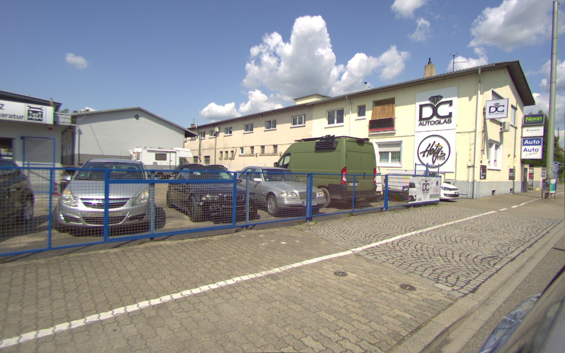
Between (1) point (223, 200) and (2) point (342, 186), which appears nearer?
(1) point (223, 200)

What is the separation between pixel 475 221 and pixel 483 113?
10773 millimetres

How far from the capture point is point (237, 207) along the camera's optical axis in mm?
7456

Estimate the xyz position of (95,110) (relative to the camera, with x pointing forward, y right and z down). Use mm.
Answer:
(28650, -17965, -5895)

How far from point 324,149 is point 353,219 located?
331cm

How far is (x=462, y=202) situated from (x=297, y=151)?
8683 mm

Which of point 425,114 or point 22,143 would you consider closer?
point 22,143

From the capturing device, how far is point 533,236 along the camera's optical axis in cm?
701

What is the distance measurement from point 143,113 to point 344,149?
2821cm

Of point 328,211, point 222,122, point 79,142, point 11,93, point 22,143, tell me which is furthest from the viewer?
point 11,93

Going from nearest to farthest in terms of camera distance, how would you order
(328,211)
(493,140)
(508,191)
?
(328,211) → (493,140) → (508,191)

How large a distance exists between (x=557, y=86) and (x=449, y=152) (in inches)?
326

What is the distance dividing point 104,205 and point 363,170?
827 centimetres

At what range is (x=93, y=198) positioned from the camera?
452 cm

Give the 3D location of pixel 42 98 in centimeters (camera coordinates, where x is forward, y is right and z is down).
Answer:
(6031, -4871, -1473)

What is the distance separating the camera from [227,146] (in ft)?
125

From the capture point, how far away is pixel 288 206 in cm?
821

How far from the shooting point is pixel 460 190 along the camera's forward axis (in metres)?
17.4

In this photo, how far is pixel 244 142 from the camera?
3499 cm

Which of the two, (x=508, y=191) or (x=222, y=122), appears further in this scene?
(x=222, y=122)

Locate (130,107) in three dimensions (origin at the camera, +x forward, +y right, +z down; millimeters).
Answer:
(30746, -15567, -6605)

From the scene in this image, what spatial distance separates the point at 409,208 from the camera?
11.1 meters

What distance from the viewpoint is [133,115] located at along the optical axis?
31236mm
